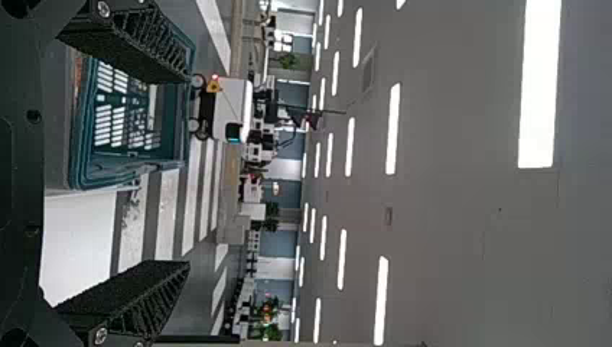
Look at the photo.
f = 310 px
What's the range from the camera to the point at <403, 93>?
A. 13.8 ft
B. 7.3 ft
A. 13.8 ft
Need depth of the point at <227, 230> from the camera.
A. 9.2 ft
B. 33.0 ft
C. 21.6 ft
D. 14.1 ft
C. 21.6 ft
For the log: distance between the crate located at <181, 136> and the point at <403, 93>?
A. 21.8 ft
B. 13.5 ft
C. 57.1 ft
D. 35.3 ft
B. 13.5 ft
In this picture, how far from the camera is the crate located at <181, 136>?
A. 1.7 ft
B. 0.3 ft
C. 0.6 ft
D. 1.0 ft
A. 1.7 ft
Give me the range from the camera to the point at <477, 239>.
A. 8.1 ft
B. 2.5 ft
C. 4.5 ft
A. 8.1 ft
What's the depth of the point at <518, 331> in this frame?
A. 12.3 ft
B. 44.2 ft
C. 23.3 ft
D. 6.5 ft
D. 6.5 ft
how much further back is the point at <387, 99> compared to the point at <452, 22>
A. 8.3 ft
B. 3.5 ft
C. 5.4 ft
C. 5.4 ft
